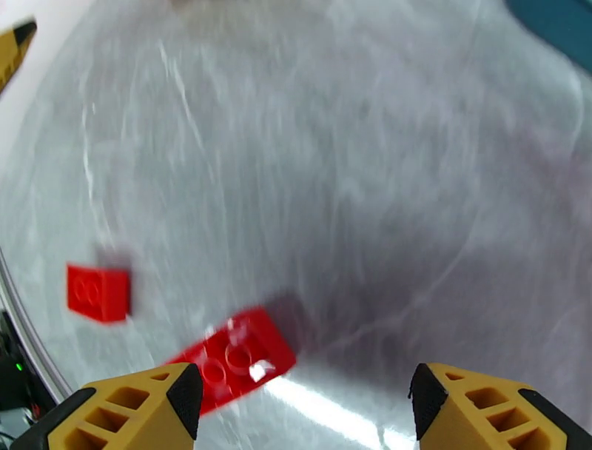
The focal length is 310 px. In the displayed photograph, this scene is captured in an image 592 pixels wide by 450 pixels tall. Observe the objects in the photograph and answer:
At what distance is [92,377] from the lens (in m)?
0.171

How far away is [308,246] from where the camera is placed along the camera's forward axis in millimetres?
142

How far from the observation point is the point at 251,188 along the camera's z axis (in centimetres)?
15.3

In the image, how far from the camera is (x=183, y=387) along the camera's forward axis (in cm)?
7.6

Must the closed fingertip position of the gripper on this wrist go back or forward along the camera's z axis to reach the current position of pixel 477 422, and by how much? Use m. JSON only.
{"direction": "back", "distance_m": 0.037}

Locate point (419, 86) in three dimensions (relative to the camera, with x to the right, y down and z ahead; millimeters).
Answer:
(58, -70, 137)

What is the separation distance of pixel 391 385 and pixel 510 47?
0.192 meters

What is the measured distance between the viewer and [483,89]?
12.7cm

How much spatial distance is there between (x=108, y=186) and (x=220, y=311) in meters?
0.122

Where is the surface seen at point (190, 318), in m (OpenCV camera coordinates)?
(-0.060, 0.048, 0.153)

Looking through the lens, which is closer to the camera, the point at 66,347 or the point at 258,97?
the point at 258,97

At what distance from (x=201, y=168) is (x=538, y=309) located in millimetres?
187

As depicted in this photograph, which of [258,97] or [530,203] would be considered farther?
[258,97]

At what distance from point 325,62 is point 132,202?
0.142 m

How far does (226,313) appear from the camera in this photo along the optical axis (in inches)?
5.82

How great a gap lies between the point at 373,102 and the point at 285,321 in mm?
112

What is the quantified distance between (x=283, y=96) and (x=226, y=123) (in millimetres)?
34

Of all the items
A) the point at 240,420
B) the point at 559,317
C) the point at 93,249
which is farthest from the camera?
the point at 93,249

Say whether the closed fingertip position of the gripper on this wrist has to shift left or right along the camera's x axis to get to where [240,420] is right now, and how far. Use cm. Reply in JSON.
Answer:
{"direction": "left", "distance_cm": 3.6}

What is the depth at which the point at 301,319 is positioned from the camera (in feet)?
0.453

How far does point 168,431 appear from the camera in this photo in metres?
0.060

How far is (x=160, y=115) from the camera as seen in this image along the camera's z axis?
0.584ft

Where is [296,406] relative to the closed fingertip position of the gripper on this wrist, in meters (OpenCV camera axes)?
(-0.006, 0.038, 0.043)

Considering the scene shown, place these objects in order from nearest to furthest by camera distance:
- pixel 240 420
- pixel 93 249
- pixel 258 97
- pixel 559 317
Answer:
1. pixel 559 317
2. pixel 240 420
3. pixel 258 97
4. pixel 93 249

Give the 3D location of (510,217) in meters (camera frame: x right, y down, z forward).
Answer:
(0.094, -0.004, 0.118)

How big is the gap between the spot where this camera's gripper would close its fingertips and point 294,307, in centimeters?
5.2

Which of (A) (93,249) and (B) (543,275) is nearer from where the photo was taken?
(B) (543,275)
